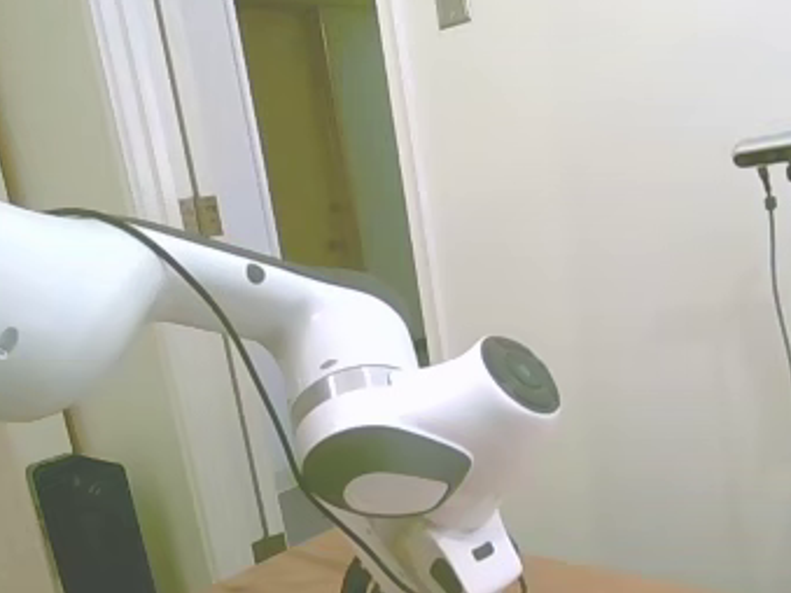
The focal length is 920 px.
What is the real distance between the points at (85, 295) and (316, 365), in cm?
17.5
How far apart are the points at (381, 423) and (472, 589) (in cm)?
17.1
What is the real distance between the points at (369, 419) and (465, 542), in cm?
16.0
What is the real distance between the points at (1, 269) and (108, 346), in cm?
6.4
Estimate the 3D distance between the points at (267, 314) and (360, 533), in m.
0.220
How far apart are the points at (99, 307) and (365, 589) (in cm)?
39.6
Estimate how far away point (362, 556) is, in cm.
76.6
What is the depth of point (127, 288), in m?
0.483
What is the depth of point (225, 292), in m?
0.589
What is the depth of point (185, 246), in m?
0.560
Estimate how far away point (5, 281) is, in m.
0.424
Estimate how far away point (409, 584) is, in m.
0.735
